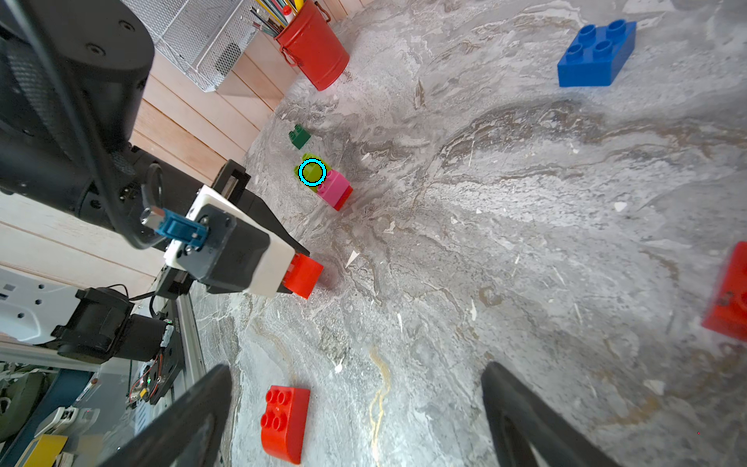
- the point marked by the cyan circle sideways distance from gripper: 5.4 centimeters to the left.
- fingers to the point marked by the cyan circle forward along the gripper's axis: 22.1 centimeters.
